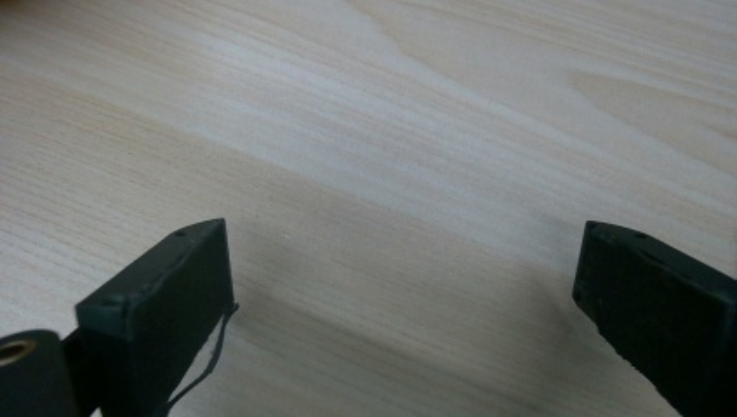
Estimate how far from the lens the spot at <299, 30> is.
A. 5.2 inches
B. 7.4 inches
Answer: A
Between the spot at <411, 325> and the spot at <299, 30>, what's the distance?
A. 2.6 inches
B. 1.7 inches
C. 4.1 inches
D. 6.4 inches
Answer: C
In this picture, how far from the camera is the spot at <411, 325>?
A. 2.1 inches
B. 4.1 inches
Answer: B
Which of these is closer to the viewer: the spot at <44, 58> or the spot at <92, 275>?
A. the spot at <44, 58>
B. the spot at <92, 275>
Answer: B
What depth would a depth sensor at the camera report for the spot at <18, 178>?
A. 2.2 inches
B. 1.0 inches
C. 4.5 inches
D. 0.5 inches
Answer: C
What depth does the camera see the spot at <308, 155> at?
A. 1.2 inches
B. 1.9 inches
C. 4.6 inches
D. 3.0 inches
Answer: C
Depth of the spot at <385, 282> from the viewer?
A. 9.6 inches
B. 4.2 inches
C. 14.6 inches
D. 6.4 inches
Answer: B
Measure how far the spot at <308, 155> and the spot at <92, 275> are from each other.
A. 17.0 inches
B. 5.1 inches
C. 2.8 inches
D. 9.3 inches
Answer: C
